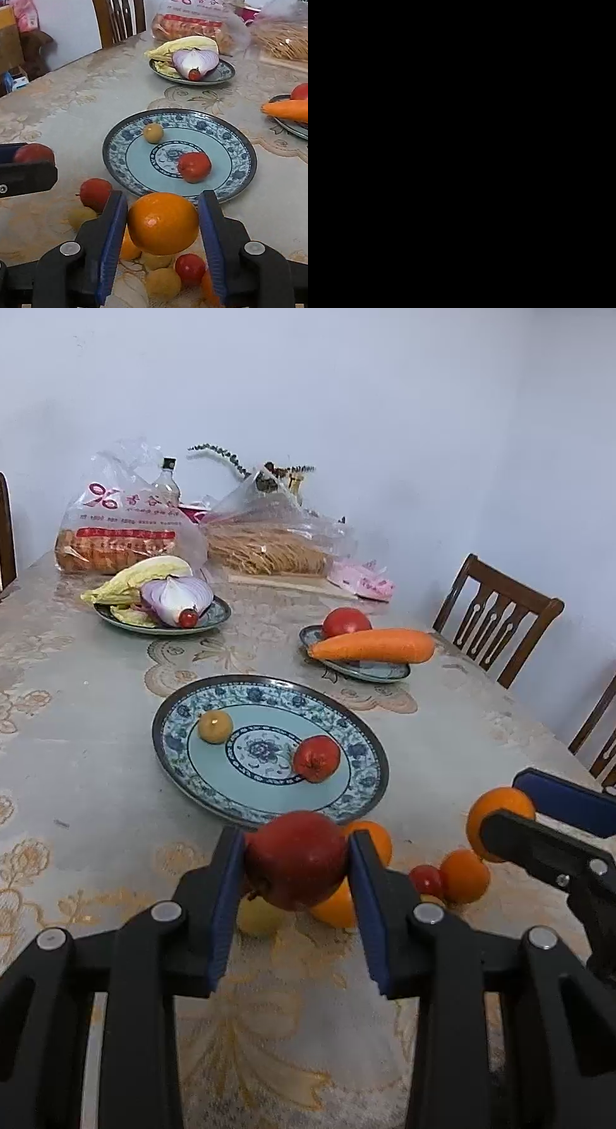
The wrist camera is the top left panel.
What's the spatial distance between the orange at (x=163, y=222) and the spot at pixel (x=174, y=185)?
[a] 16.4cm
[b] 32.6cm
[a] 16.4cm
What's the depth to the orange at (x=163, y=222)?
[a] 11.2cm
[b] 23.2cm
[c] 98.9cm
[d] 47.9cm
[a] 11.2cm
Give me the depth of the spot at pixel (x=262, y=264).
[a] 7.1cm
[b] 10.4cm
[a] 7.1cm
Depth to the spot at pixel (x=174, y=185), please.
[a] 14.2cm
[b] 102.6cm
[c] 53.1cm
[d] 27.5cm
[d] 27.5cm
